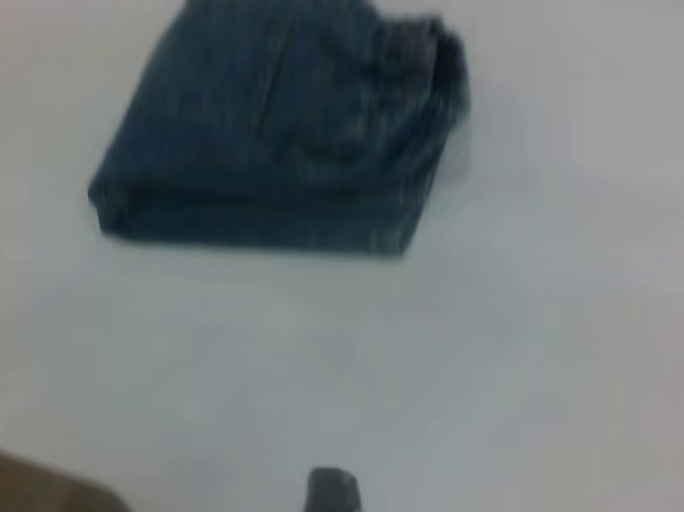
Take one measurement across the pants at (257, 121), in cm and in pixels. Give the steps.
Real span ~ 26.4 cm
Edge pixels: (126, 113), (454, 133)
Apparent span = sqrt((454 - 126)**2 + (133 - 113)**2) = 329 px
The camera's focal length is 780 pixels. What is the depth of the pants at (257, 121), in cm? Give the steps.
Distance from the camera = focal length * real span / apparent span = 780 * 26.4 / 329 = 62.6 cm
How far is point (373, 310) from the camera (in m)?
0.546
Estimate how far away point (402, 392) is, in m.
0.519
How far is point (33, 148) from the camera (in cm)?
65.7
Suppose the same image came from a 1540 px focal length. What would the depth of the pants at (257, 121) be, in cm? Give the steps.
Distance from the camera = focal length * real span / apparent span = 1540 * 26.4 / 329 = 123.6 cm
